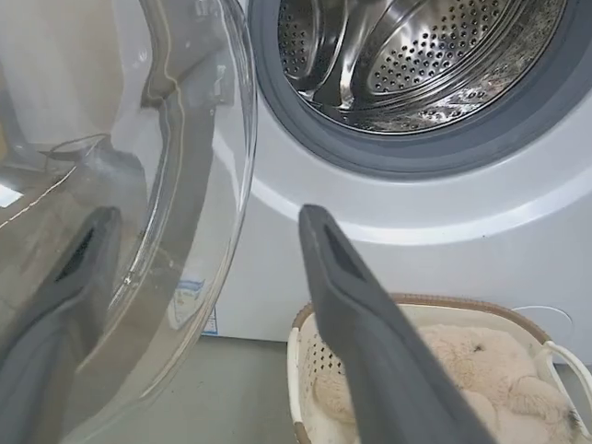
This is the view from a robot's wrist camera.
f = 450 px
distance from camera to pixel (456, 173) (millimeters) = 526
camera-to-pixel (591, 16) distance (millimeters) = 431
depth at pixel (330, 423) (millimeters) = 619
farther object (pixel (310, 365) | pixel (309, 40)) = pixel (309, 40)
camera-to-pixel (366, 246) distance (millimeters) = 565
pixel (528, 247) distance to camera (millimeters) = 562
